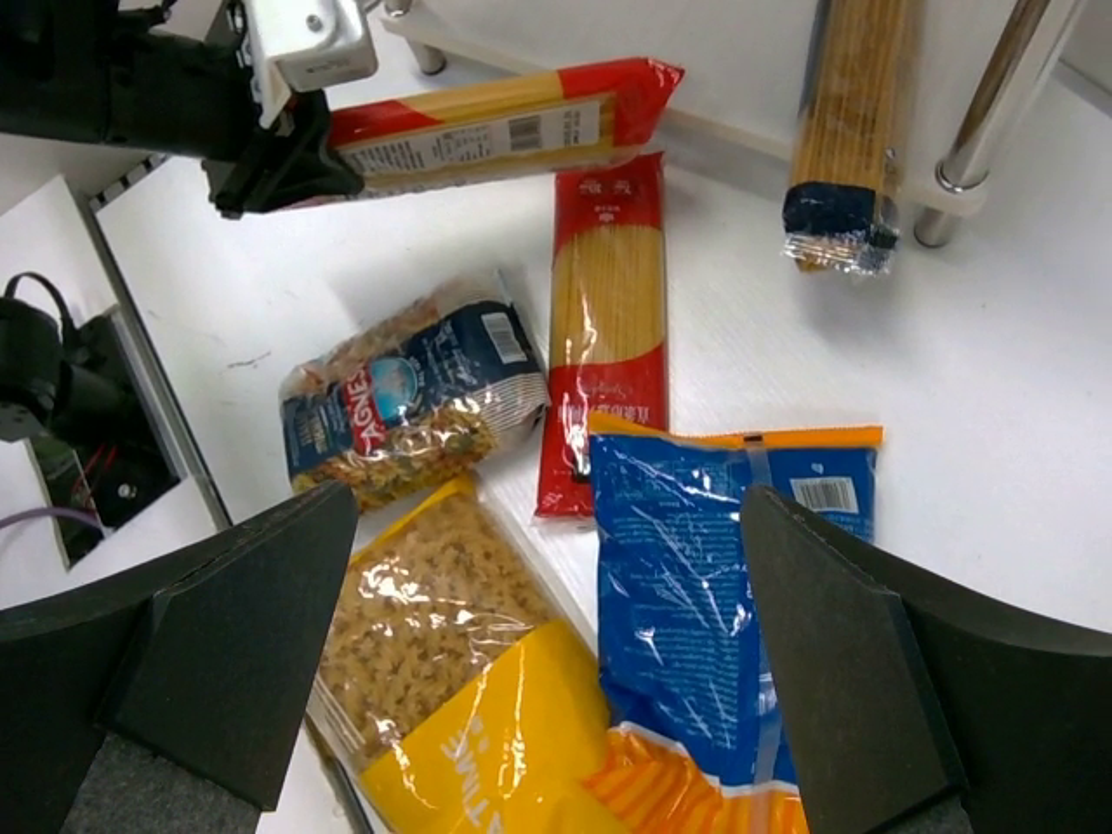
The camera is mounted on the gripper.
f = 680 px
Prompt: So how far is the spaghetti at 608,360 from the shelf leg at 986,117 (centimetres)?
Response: around 25.7 centimetres

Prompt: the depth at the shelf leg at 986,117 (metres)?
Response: around 0.360 metres

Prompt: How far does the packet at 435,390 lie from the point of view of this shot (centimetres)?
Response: around 45.7 centimetres

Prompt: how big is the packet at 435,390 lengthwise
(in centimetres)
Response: around 18.6 centimetres

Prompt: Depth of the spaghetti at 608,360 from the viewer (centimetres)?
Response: around 47.4 centimetres

